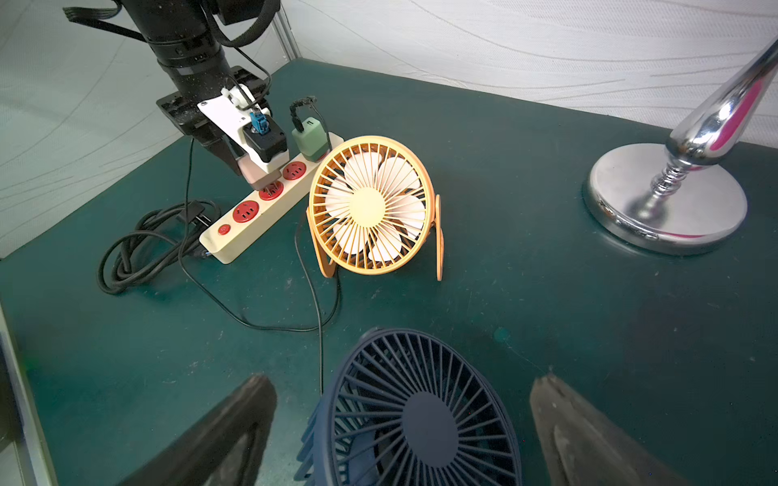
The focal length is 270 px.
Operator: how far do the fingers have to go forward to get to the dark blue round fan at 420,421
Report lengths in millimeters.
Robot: Around 38 mm forward.
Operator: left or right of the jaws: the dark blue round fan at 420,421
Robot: Looks like right.
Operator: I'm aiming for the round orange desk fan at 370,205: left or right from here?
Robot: Should be left.
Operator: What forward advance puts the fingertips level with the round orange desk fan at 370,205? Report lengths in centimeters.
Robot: About 21.0 cm.
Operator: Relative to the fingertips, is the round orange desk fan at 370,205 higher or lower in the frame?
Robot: The round orange desk fan at 370,205 is higher in the frame.
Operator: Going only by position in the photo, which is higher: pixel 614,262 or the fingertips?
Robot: In the photo, pixel 614,262 appears higher than the fingertips.
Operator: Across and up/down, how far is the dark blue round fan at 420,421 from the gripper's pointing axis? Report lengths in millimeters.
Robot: Move the gripper 14 mm right and 78 mm down.
